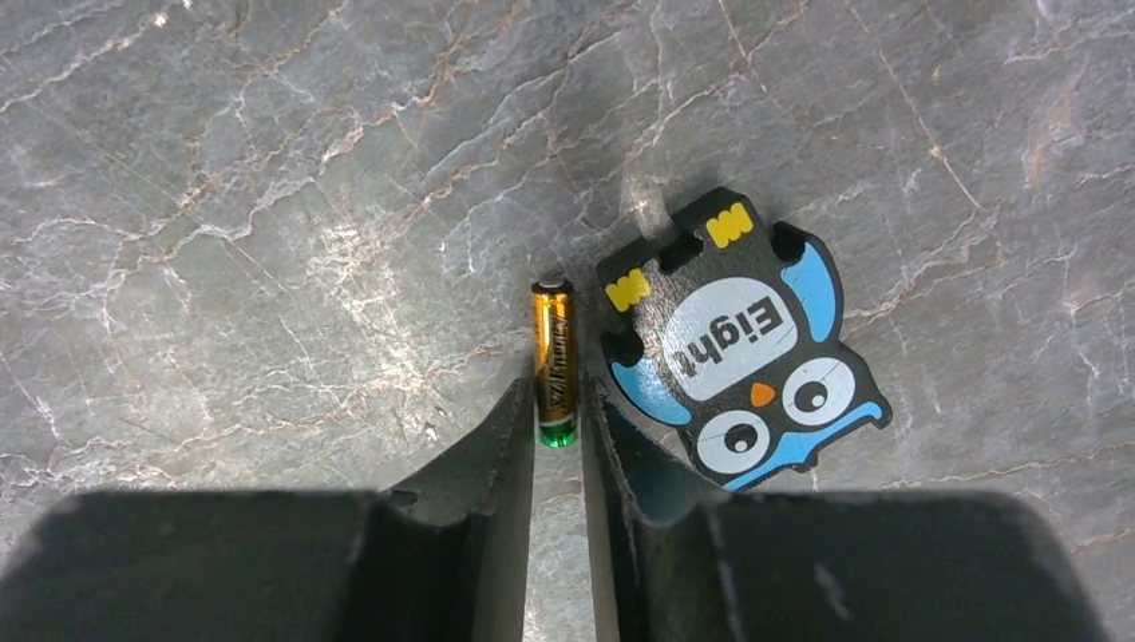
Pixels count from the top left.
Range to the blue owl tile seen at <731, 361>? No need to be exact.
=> Around 127 millimeters
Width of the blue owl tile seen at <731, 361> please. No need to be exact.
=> Around 52 millimeters
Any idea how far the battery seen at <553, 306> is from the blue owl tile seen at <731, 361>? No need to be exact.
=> Around 42 millimeters
